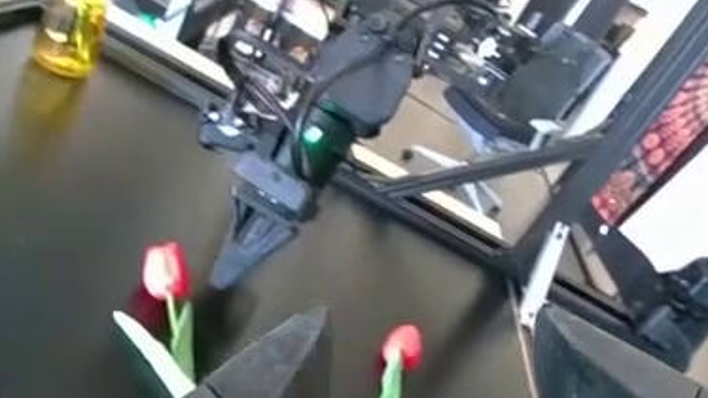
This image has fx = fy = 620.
Pixel (x=347, y=141) — depth? It's 18.8 inches away.
What is the depth value of pixel (x=275, y=4)? Around 72.0 inches.
Check the photo: how much farther is pixel (x=504, y=395) than pixel (x=279, y=211)? 6.5 inches farther.
Would you say pixel (x=177, y=245) or pixel (x=407, y=46) is farther from the camera? The farther one is pixel (x=177, y=245).
